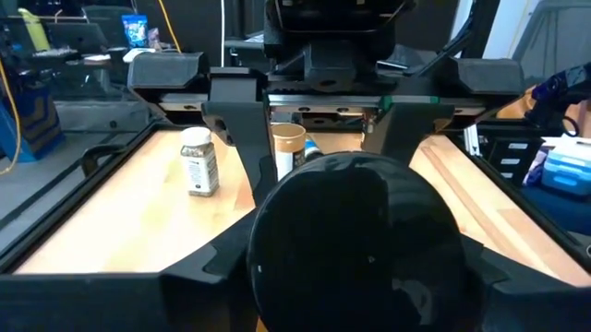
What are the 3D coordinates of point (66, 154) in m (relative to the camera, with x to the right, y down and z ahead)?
(-1.837, -0.116, 2.351)

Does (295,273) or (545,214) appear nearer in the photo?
(295,273)

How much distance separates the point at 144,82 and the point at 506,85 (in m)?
0.163

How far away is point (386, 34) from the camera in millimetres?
136

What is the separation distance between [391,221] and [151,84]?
119 mm

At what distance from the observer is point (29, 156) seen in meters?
2.225

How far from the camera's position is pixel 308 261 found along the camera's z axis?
0.067 metres

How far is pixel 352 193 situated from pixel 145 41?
2448mm

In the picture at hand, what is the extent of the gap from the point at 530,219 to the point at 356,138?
1.206ft

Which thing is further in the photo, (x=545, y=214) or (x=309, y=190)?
(x=545, y=214)

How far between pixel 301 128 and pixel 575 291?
1.477ft

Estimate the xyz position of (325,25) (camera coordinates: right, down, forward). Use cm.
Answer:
(1.2, -6.3, 13.0)

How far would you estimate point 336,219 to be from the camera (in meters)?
0.068

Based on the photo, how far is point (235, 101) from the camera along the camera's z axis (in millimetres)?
135

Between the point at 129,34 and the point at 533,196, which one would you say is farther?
the point at 129,34

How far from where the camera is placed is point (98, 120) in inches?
115.70

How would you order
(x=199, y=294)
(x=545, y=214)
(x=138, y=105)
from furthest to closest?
(x=138, y=105) > (x=545, y=214) > (x=199, y=294)

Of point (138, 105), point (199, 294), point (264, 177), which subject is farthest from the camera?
point (138, 105)

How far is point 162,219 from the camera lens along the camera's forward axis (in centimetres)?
44.6

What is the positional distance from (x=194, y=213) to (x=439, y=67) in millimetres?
401

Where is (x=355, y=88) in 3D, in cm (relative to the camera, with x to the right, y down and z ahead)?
(2.9, -4.0, 14.7)

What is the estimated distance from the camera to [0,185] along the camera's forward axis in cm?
196.4

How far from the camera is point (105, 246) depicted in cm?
39.6
